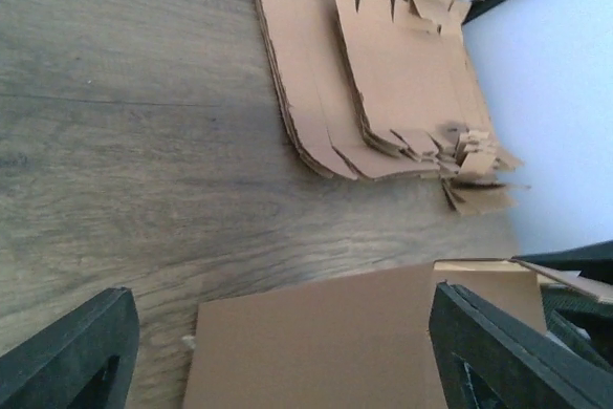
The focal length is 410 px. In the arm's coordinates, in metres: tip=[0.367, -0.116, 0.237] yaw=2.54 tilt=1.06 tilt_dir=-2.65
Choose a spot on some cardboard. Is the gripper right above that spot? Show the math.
Cardboard: pixel (342, 341)
Going straight down, the gripper lands at: (55, 340)
Error right in the picture ≈ 0.104 m
Error up in the picture ≈ -0.004 m
Picture right, in the arm's axes = (cos(yaw), sin(yaw)) = (cos(2.54), sin(2.54)) = (-0.824, 0.566)
Picture up, in the arm's axes = (-sin(yaw), cos(yaw)) = (-0.566, -0.824)
Move = error right · picture right + error up · picture up = 0.104 · (-0.824, 0.566) + (-0.004) · (-0.566, -0.824) = (-0.083, 0.062) m
New position = tip + move = (0.367, -0.116) + (-0.083, 0.062) = (0.284, -0.054) m
Distance to move = √((-0.083)² + 0.062²) = 0.104 m
Lined up (within 0.02 m)? 0.104 ≥ 0.02, so no
